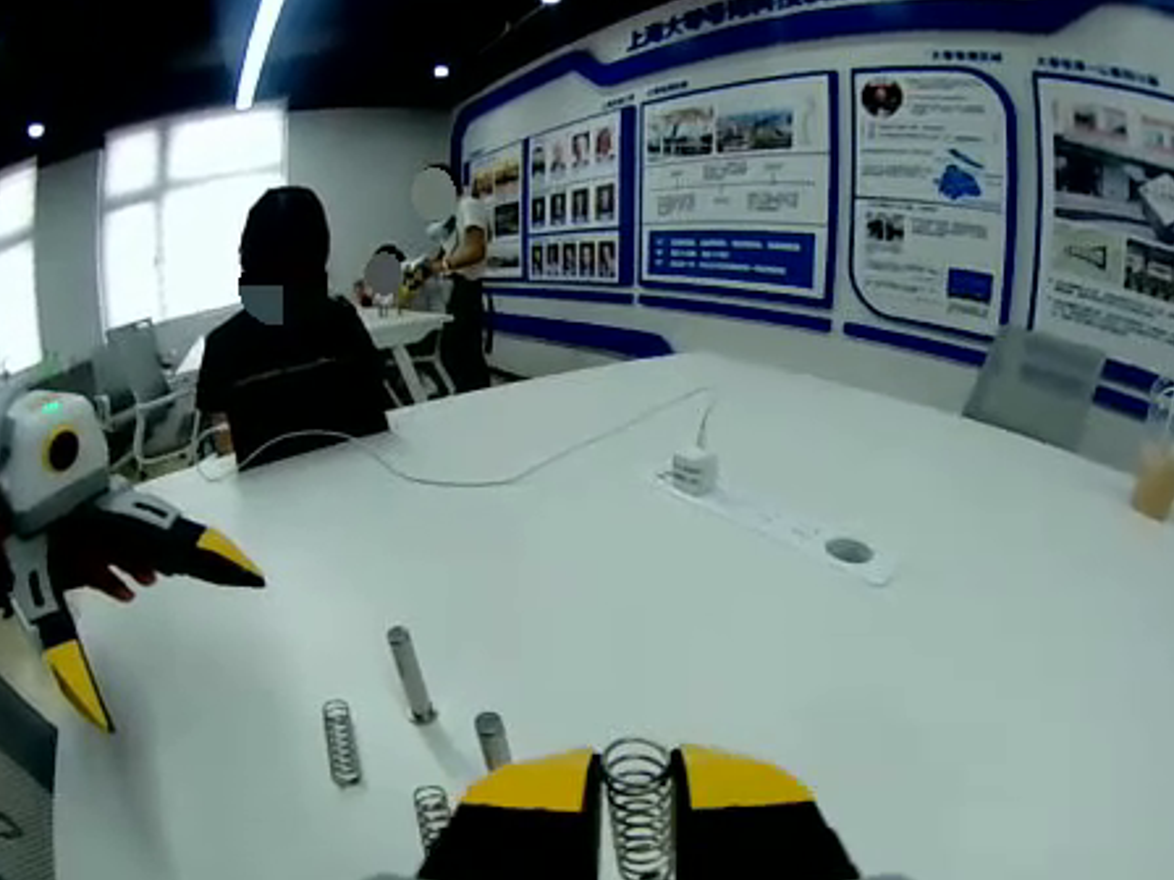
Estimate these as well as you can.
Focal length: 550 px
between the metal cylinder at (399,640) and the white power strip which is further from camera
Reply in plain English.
The white power strip is the farther one.

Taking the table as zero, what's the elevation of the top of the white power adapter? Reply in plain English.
It reaches 0.040 m.

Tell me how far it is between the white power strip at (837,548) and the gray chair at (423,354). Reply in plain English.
2.221 m

